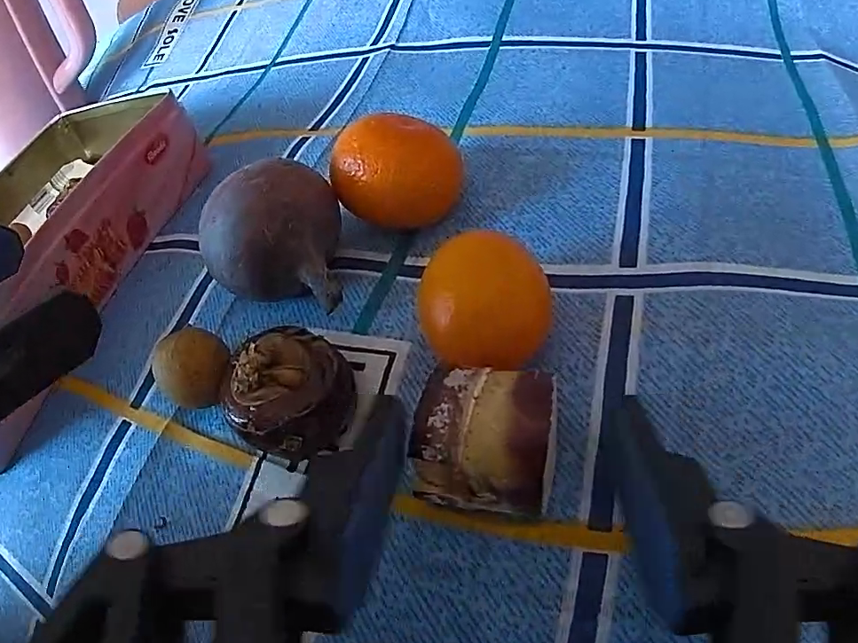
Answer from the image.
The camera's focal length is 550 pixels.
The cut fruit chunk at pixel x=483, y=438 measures 1 inch across.
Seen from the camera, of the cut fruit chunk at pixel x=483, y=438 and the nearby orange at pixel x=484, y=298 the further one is the nearby orange.
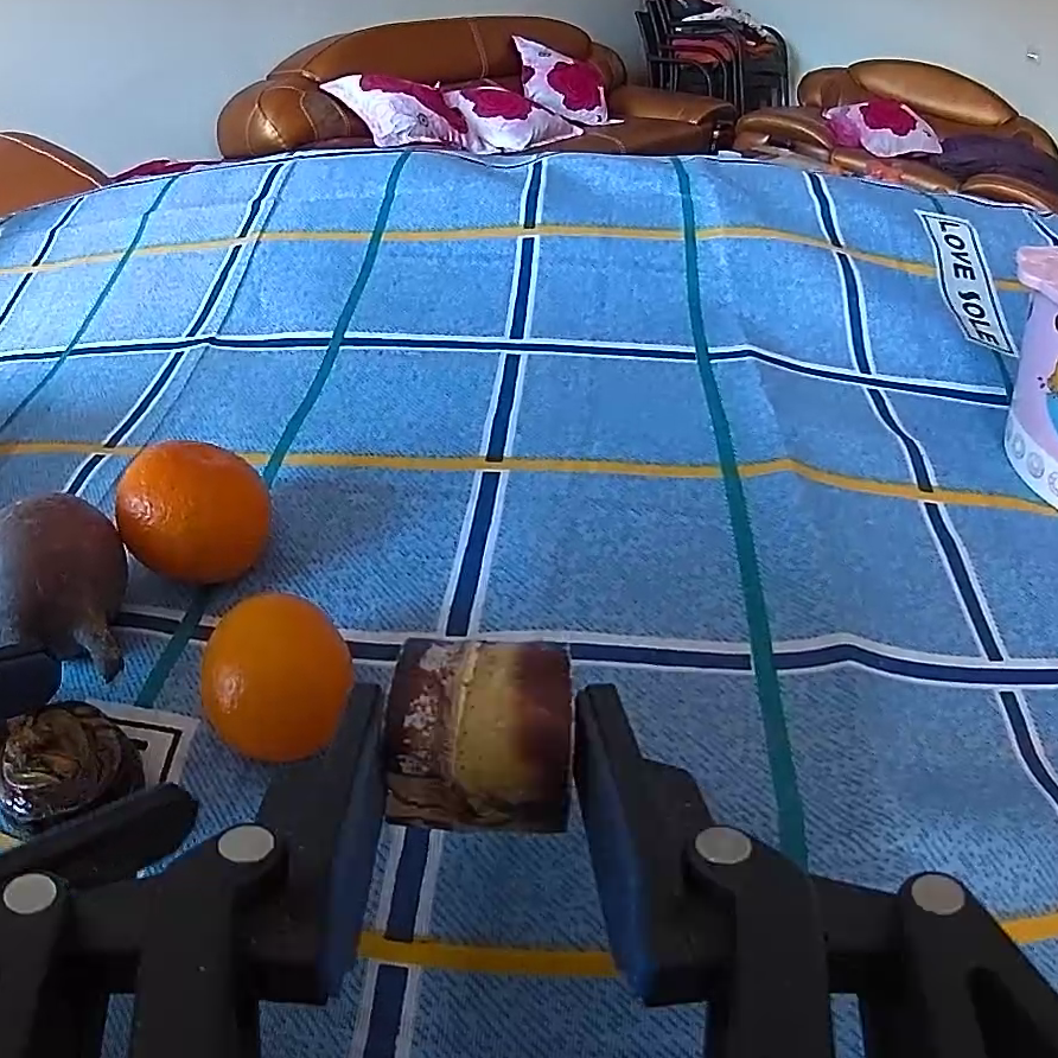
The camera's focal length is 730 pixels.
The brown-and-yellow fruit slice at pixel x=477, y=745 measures 1 inch across.
